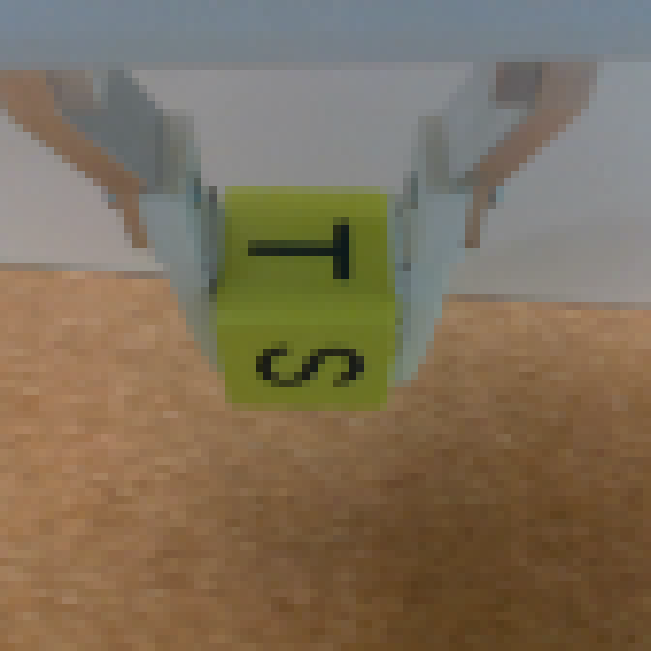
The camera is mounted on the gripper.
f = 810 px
**Question:** How far apart are the spot at pixel x=437, y=577 and the spot at pixel x=383, y=127 in real space, point to point?
(a) 0.109 meters
(b) 0.182 meters
**Answer:** (b) 0.182 meters

**Question:** the camera and the spot at pixel x=313, y=81 less than 0.23 meters apart?
(a) No
(b) Yes
**Answer:** (a) No

**Question:** What's the distance from my viewpoint to the spot at pixel x=329, y=468?
(a) 0.140 meters
(b) 0.090 meters
(c) 0.219 meters
(d) 0.342 meters
**Answer:** (d) 0.342 meters

**Question:** I need the actual distance from the spot at pixel x=313, y=81 to the spot at pixel x=81, y=569, not the on-screen one.
(a) 1.833 meters
(b) 0.206 meters
(c) 0.884 meters
(d) 0.427 meters
**Answer:** (b) 0.206 meters

**Question:** What's the range from the camera to the spot at pixel x=383, y=127?
(a) 0.331 meters
(b) 0.624 meters
**Answer:** (a) 0.331 meters

**Question:** Which is nearest the camera out of the spot at pixel x=143, y=313 and the spot at pixel x=81, y=569?
(a) the spot at pixel x=143, y=313
(b) the spot at pixel x=81, y=569
**Answer:** (b) the spot at pixel x=81, y=569

**Question:** Would you say the spot at pixel x=437, y=577 sits under 0.14 meters away from the camera?
(a) Yes
(b) No
**Answer:** (b) No

**Question:** Distance of the spot at pixel x=275, y=104 from the lens?
(a) 0.323 meters
(b) 0.152 meters
(c) 0.071 meters
**Answer:** (a) 0.323 meters

